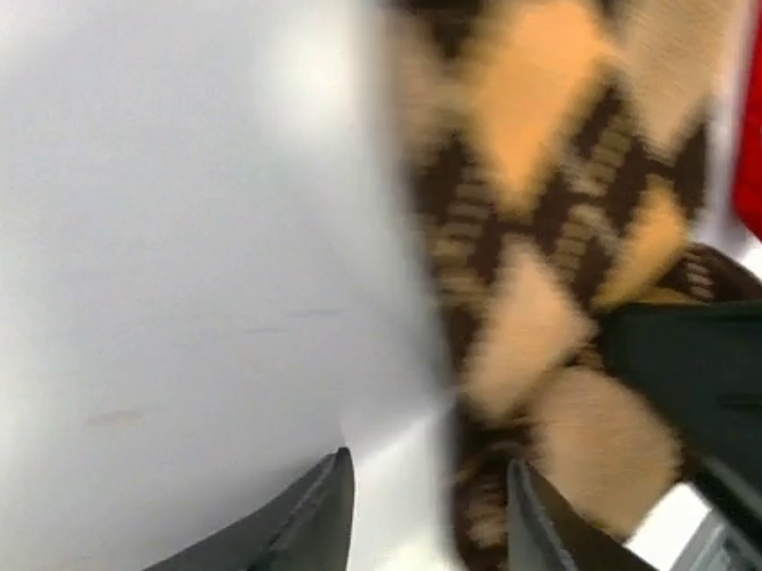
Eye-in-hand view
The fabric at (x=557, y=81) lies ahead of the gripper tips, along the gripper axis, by 0.044 m.
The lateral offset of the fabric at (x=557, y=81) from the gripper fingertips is 0.024 m right.
